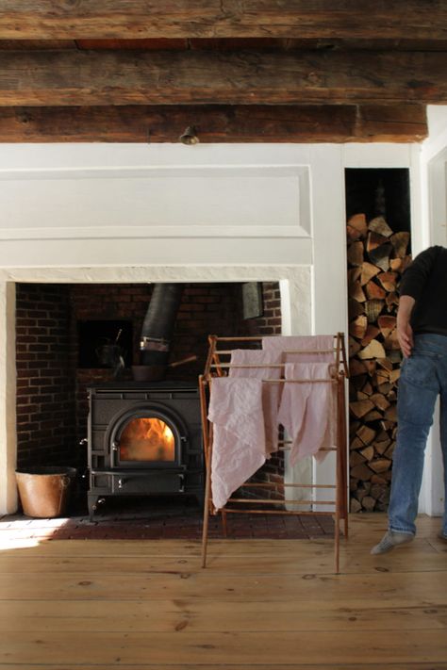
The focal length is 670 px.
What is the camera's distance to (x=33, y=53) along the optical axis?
3459 mm

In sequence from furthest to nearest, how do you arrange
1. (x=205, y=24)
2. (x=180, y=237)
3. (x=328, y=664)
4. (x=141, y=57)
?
(x=180, y=237) > (x=141, y=57) > (x=205, y=24) > (x=328, y=664)

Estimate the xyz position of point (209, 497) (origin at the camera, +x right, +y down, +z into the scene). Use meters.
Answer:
(-0.07, 0.80, 3.31)

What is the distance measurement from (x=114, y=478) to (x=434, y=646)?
7.24 ft

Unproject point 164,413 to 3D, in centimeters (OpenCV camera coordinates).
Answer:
(-35, 46, 399)

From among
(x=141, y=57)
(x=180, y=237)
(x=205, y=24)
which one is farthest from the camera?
(x=180, y=237)

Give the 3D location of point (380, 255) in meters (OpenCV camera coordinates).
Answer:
(0.96, -0.48, 4.11)

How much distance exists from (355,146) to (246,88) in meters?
0.96

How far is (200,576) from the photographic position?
300 cm

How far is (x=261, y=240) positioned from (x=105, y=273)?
979 millimetres

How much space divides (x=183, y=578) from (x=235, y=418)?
0.74 m

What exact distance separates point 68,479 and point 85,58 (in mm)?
2404

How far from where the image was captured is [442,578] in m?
2.91

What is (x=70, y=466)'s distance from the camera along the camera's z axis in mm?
4707

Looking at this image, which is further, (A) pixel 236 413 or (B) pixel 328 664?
(A) pixel 236 413

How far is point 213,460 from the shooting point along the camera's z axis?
314cm

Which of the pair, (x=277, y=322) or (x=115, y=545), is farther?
(x=277, y=322)

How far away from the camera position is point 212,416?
3135 mm

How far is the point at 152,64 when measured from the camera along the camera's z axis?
3.43m

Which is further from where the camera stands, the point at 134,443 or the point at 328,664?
the point at 134,443

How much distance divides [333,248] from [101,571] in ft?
7.38

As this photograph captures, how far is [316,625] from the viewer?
8.02 ft

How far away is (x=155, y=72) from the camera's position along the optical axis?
3.43 m
